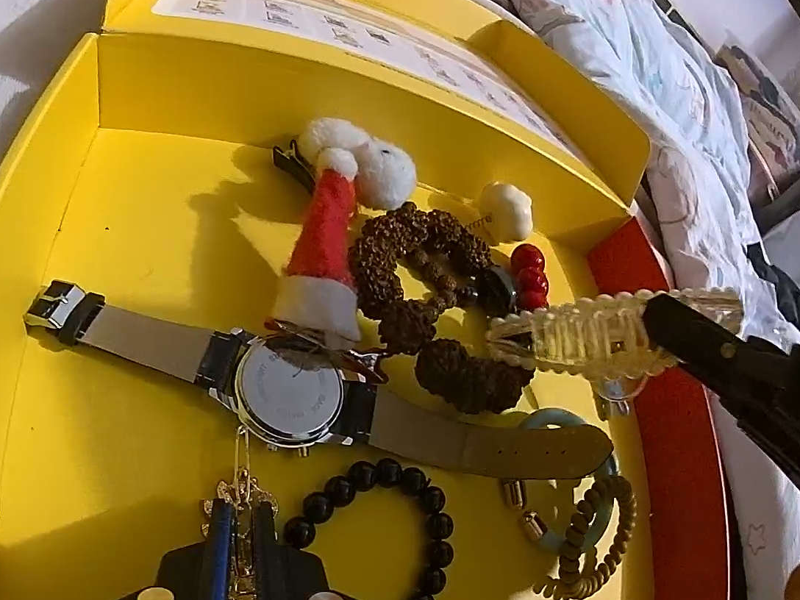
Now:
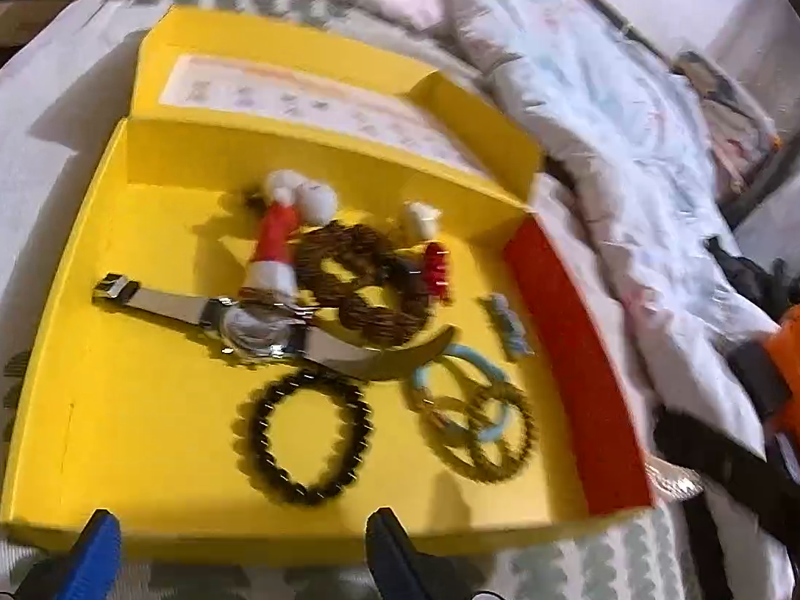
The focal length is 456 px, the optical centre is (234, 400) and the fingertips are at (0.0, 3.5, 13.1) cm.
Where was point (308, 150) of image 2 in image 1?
[369, 92]
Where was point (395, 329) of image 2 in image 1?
[498, 394]
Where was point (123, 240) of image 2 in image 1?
[81, 222]
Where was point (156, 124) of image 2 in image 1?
[144, 39]
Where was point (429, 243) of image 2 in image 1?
[522, 244]
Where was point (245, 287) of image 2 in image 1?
[278, 319]
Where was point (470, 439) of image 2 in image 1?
[565, 551]
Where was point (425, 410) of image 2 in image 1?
[518, 514]
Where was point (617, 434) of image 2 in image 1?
[704, 528]
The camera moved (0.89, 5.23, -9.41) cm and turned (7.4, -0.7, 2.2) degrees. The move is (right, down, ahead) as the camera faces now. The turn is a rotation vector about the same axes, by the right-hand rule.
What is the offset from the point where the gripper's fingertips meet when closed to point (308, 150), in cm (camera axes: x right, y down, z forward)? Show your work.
In image 1: (369, 92)
Lens distortion: too large to triangulate
Depth by eye ~ 27.4 cm
Right of the camera ~ 5.0 cm
Down from the camera ~ -17.0 cm
Offset = (right, down, depth) - fingertips = (5.0, -17.0, 27.4) - (0.0, 3.5, 13.1) = (5.0, -20.5, 14.3) cm
Between the fingers? no
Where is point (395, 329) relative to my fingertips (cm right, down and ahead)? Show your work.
In image 1: (498, 394)
Lens distortion: significant, but it mostly cancels in the depth
Without the rotation = (498, 394) rotated by (-7.4, 0.7, -2.2) degrees = (508, 443)
Disparity in y = 443 - 329 = 114 px
Pixels from centre = 443 - 400 = 43 px
Depth = (focal length * move down - pixels from centre * move ahead) / disparity = (456 * 5.23 - 43 * (-9.41)) / 114 = (2384.88 - (-404.63)) / 114 = 2789.51 / 114 = 24.5 cm
Right of the camera ~ 9.1 cm
Down from the camera ~ -4.0 cm
Offset = (right, down, depth) - fingertips = (9.1, -4.0, 24.5) - (0.0, 3.5, 13.1) = (9.1, -7.5, 11.4) cm
Between the fingers? no
